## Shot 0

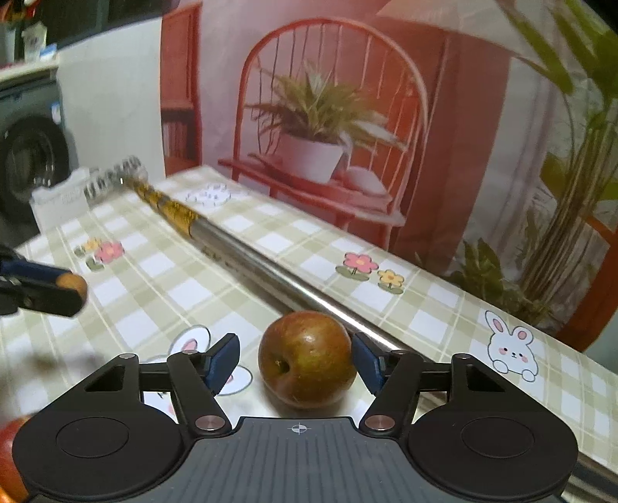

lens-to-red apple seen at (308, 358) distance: 159 millimetres
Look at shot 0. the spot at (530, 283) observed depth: 404 millimetres
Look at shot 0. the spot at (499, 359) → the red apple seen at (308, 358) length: 207 millimetres
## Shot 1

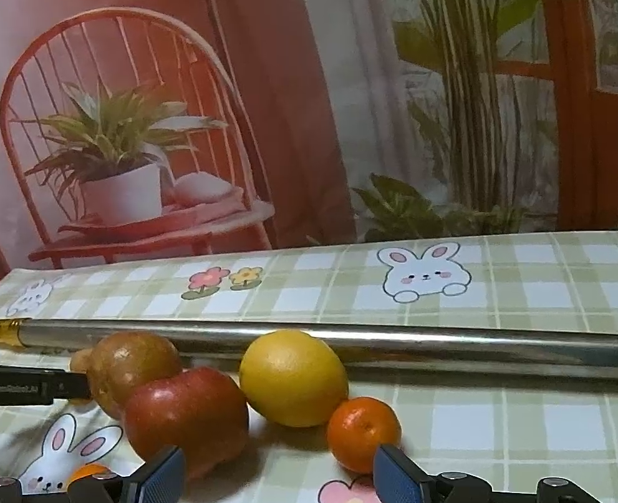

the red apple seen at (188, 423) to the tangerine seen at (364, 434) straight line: 89 millimetres
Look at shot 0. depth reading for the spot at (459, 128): 369 millimetres
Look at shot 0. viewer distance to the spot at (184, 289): 269 millimetres
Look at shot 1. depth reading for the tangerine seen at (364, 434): 214 millimetres
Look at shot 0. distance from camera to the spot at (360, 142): 478 millimetres
